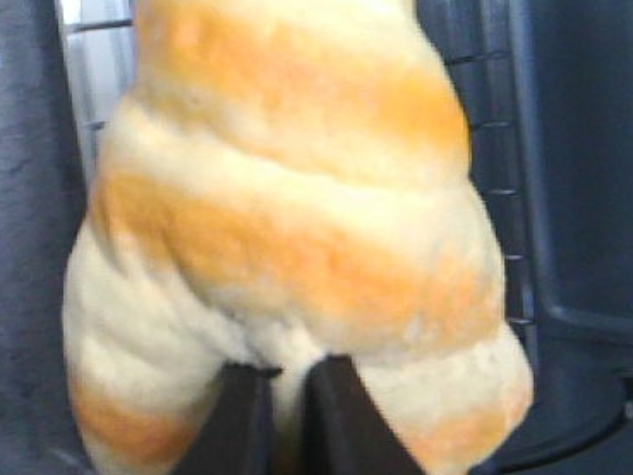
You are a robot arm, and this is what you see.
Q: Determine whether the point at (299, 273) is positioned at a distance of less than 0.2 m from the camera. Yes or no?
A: Yes
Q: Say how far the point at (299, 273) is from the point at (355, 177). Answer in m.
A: 0.016 m
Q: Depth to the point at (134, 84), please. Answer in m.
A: 0.120 m
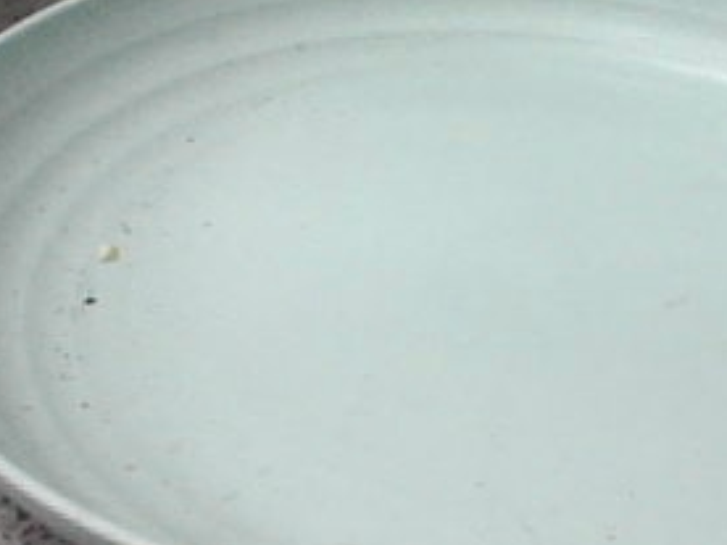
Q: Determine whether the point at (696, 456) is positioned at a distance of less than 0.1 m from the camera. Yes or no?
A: No
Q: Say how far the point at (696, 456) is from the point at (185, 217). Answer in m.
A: 0.106 m
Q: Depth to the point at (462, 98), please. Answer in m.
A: 0.283 m
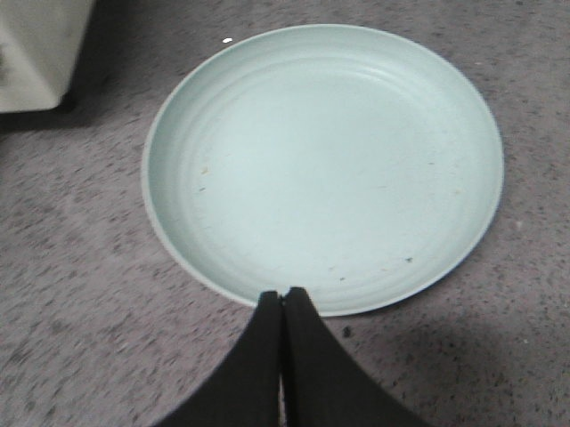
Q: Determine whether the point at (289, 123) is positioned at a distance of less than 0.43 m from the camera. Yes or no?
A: Yes
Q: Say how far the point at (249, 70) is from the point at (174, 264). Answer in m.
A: 0.145 m
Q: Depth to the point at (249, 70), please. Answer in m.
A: 0.305 m
